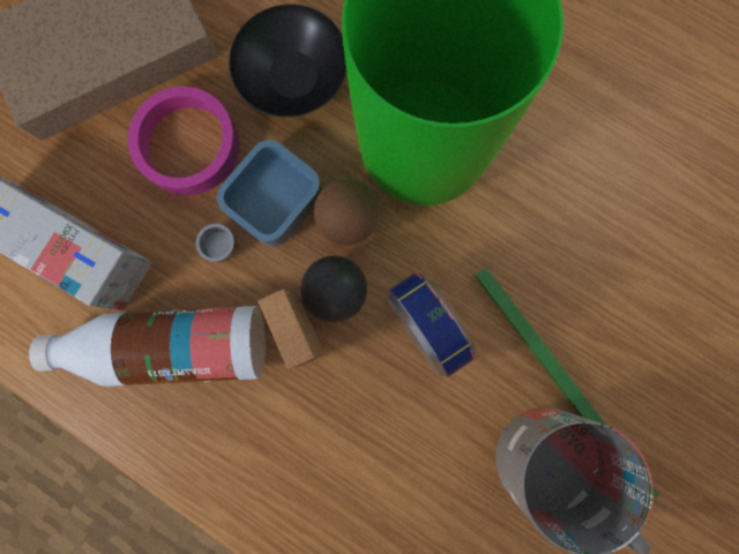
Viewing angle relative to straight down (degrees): 7
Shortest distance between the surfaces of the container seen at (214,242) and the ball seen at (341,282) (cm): 7.0
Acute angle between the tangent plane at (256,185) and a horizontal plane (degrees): 0
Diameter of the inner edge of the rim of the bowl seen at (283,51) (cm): 10.5
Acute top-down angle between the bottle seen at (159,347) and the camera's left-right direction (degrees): 3
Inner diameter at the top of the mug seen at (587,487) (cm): 8.8
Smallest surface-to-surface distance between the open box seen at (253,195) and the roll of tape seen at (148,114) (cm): 1.3
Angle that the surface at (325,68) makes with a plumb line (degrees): 55
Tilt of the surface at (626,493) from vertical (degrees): 1
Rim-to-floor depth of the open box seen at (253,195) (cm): 2.3
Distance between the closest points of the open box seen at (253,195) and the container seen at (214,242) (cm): 0.9
